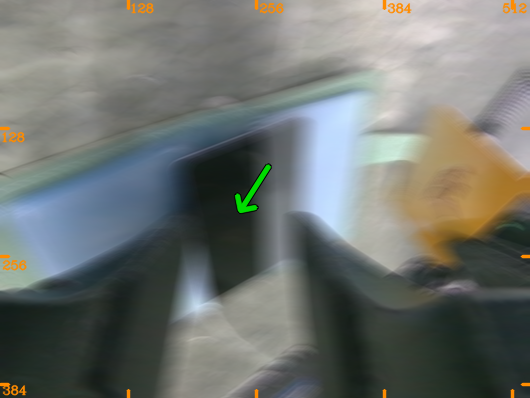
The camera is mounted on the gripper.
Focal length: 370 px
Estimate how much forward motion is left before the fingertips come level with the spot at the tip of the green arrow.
~0.007 metres
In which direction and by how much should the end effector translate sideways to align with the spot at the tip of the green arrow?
left by 0.009 metres
